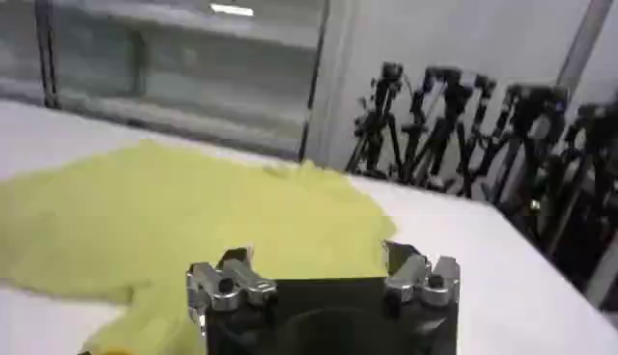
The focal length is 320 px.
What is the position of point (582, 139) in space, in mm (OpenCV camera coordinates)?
(991, -163, 1162)

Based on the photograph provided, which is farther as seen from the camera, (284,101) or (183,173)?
(284,101)

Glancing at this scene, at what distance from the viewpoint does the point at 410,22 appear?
4.901ft

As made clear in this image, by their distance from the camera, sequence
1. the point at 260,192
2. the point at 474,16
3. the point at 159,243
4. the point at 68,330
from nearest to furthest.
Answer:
the point at 68,330 < the point at 159,243 < the point at 260,192 < the point at 474,16

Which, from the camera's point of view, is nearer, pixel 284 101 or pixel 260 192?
pixel 260 192

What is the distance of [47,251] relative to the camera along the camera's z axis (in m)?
0.27

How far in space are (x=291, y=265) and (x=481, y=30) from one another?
1.62 metres

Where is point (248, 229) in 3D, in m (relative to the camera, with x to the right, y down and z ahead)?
(-0.071, 0.050, 0.355)

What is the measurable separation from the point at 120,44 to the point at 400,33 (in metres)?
1.24

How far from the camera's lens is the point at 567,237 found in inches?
51.34

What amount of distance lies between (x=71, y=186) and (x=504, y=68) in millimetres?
1747

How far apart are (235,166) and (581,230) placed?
1.40 m

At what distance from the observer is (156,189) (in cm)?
39.6

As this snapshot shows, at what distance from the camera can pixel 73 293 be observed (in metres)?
0.24

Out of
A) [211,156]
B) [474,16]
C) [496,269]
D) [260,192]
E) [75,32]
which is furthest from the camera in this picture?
[474,16]

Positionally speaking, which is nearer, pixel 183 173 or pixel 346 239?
pixel 346 239

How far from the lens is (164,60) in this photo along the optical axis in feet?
4.25

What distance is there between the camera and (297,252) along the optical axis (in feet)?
1.10

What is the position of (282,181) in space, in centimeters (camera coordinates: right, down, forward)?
(-4.7, -0.3, 49.1)

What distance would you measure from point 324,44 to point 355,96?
2.107 ft

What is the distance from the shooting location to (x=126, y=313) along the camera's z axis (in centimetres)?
22.8

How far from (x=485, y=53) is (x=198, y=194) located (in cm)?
159.1

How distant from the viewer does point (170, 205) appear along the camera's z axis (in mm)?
369
